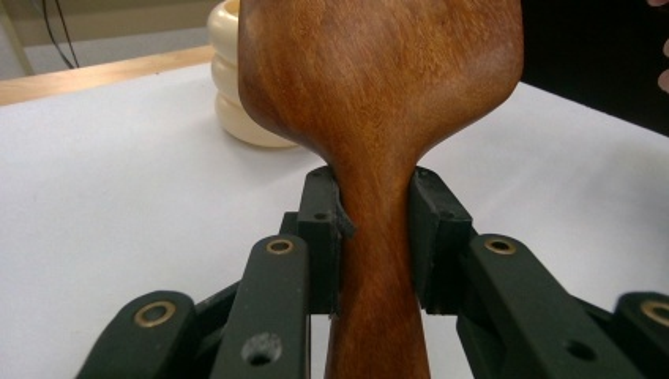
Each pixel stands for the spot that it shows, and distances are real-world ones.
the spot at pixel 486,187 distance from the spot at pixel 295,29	10.0 in
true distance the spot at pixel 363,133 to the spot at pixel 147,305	2.3 in
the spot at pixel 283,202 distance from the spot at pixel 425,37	7.2 in
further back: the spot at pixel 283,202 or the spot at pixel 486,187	the spot at pixel 486,187
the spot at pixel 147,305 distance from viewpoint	2.4 in
